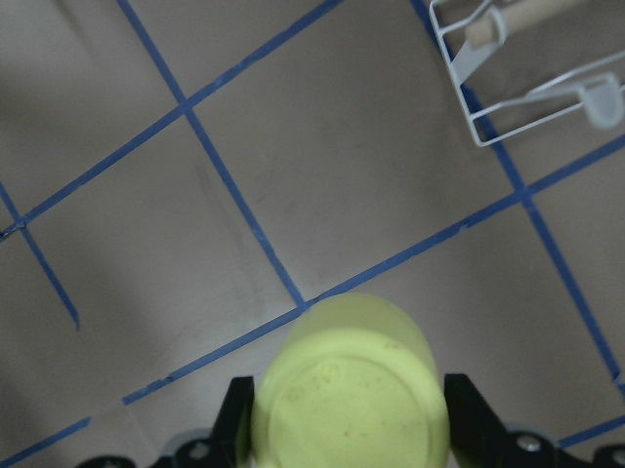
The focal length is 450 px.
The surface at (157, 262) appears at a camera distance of 0.49 meters.
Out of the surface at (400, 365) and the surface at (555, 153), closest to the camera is the surface at (400, 365).
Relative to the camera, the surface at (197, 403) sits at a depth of 0.52 meters.
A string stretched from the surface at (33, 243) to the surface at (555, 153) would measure 0.55 meters.
